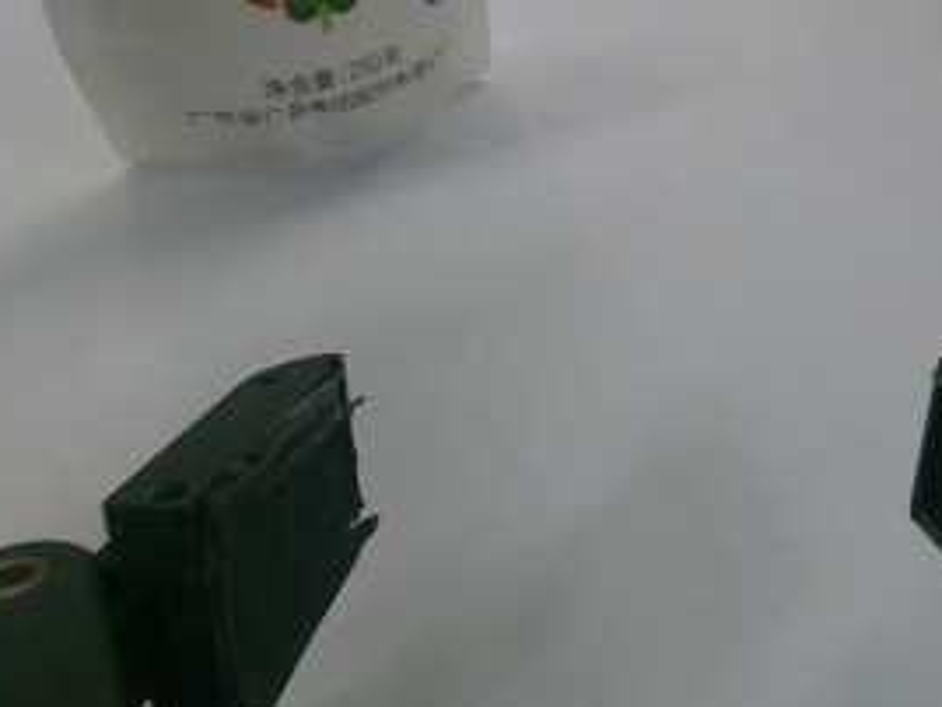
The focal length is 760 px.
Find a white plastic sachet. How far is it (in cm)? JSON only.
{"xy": [215, 78], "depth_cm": 17.9}
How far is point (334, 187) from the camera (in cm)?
20.5
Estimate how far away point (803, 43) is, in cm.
26.8
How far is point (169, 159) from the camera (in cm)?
19.9
